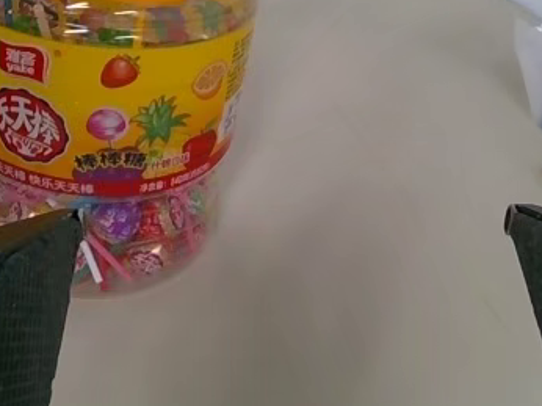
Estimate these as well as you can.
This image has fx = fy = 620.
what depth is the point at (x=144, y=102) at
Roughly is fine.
238 mm.
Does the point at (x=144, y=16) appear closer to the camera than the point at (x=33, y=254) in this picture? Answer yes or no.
No.
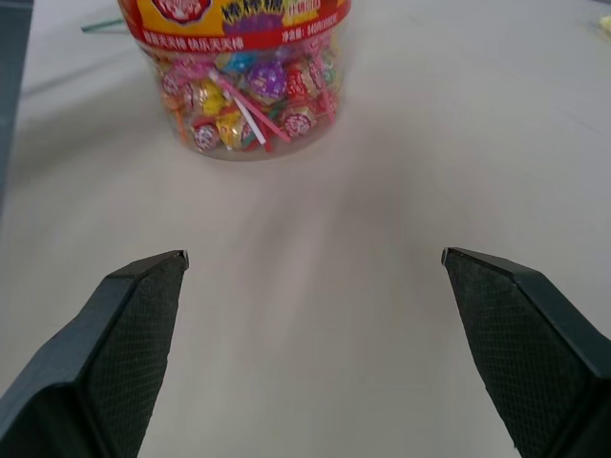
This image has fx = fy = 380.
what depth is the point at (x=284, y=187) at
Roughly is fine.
236 mm.
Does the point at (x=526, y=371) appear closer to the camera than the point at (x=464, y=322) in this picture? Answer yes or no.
Yes.
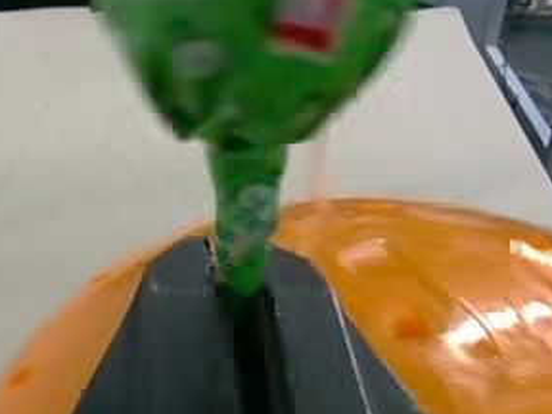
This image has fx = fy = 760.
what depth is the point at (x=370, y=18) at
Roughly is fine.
76 mm.
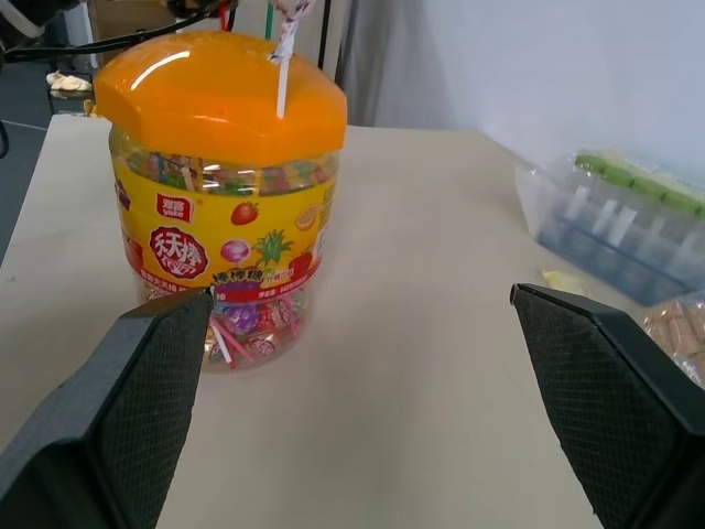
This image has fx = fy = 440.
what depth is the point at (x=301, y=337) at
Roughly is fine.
342 mm.
